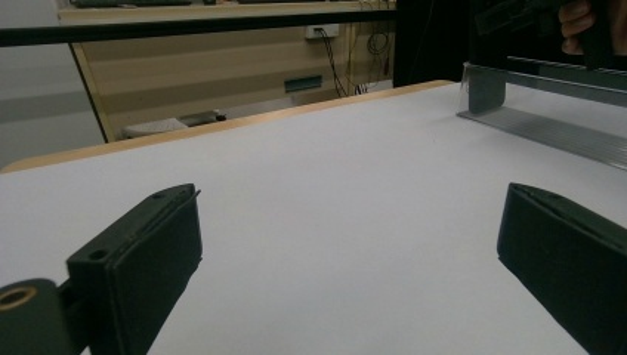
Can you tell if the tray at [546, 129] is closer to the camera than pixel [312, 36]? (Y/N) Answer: Y
